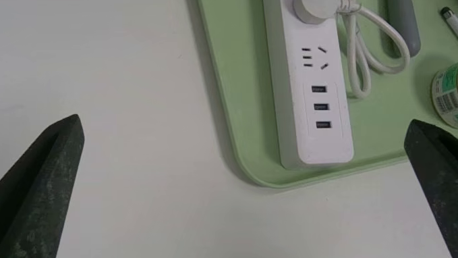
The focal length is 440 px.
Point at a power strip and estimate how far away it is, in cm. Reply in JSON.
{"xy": [313, 119], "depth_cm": 32.5}
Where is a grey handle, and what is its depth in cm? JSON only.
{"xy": [400, 5], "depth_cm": 39.1}
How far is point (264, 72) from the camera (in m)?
0.355
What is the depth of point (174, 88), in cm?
33.3
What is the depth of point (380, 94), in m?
0.386
